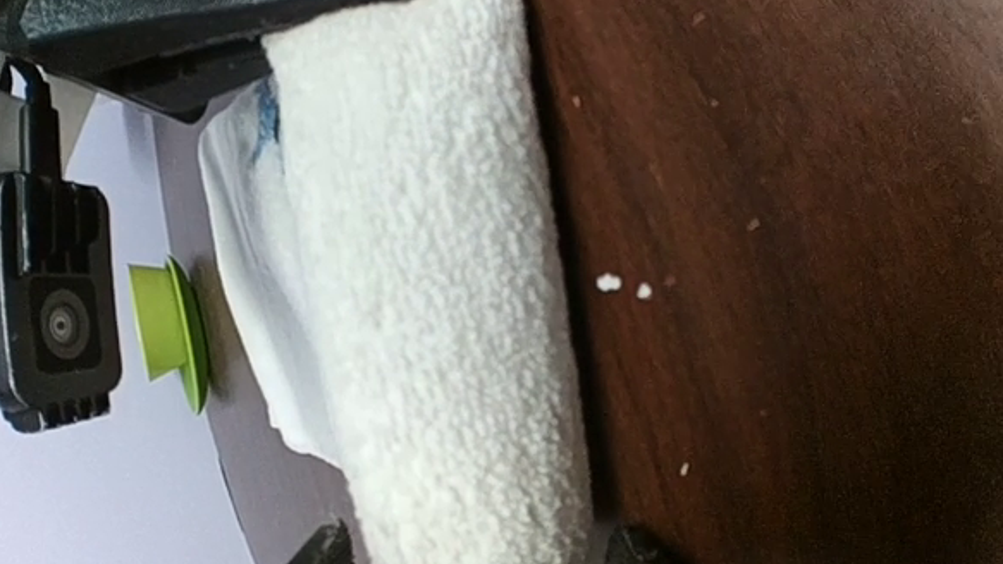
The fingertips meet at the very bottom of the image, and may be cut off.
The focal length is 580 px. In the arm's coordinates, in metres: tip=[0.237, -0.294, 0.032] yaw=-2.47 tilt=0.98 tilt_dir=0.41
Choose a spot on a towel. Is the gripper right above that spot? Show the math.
Towel: at (381, 200)
Where the gripper would land: (569, 514)
Offset right in the picture ≈ -0.008 m
Offset up in the picture ≈ 0.062 m
Picture right, in the arm's axes = (cos(yaw), sin(yaw)) = (cos(-2.47), sin(-2.47)) = (-0.783, -0.622)
Picture up, in the arm's axes = (-sin(yaw), cos(yaw)) = (0.622, -0.783)
Move = offset right × picture right + offset up × picture up = -0.008 × (-0.783, -0.622) + 0.062 × (0.622, -0.783) = (0.045, -0.044) m
New position = tip + move = (0.237, -0.294) + (0.045, -0.044) = (0.282, -0.338) m
Length of the move = √(0.045² + (-0.044)²) = 0.063 m
Lined up (within 0.02 m)? 0.063 ≥ 0.02, so no
